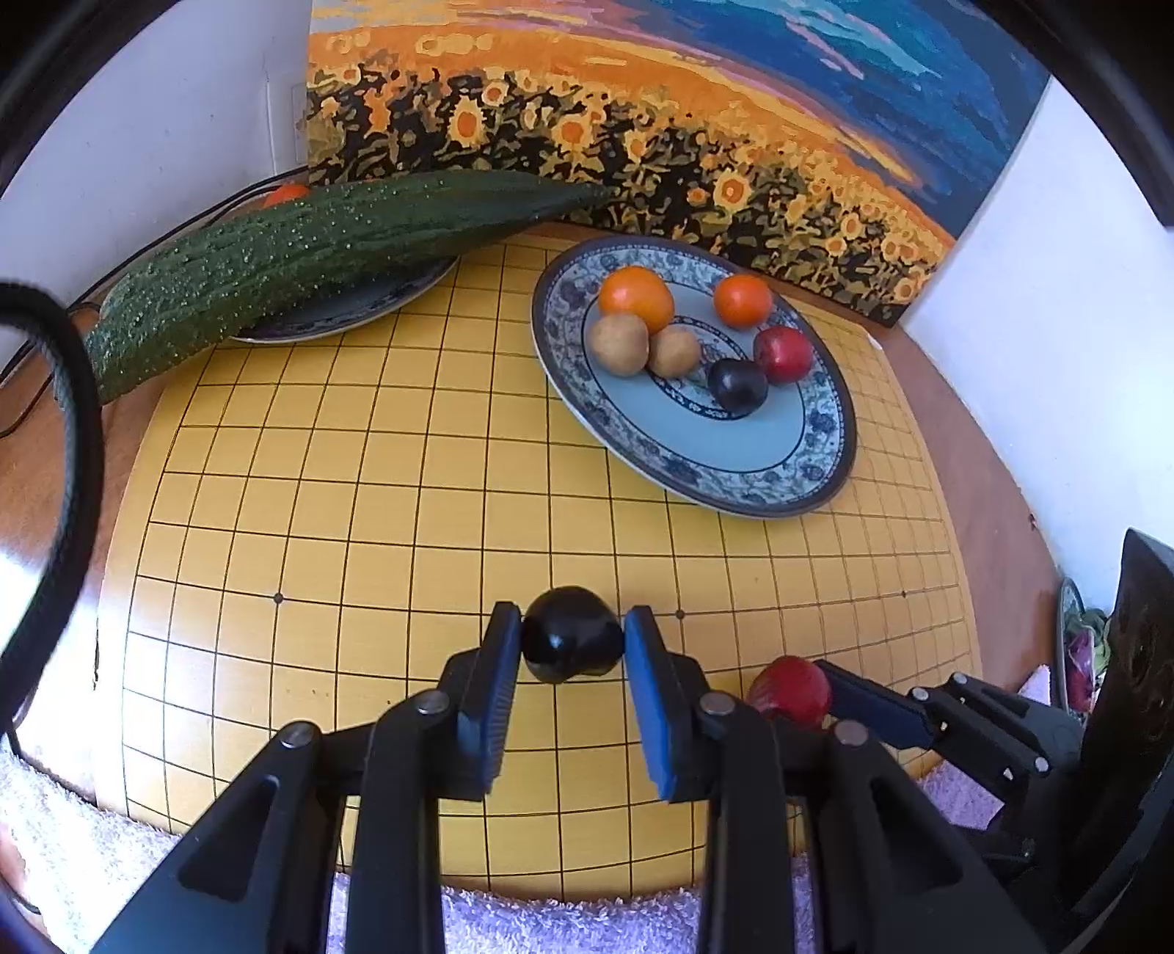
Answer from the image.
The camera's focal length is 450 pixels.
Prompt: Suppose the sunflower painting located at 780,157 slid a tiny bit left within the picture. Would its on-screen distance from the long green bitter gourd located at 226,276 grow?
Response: No.

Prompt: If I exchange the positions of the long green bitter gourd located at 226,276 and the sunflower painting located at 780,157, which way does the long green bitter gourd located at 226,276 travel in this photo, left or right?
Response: Right.

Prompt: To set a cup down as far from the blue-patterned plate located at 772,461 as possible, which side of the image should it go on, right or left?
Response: Left.

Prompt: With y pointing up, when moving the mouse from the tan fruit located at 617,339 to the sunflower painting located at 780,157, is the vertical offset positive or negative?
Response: Positive.

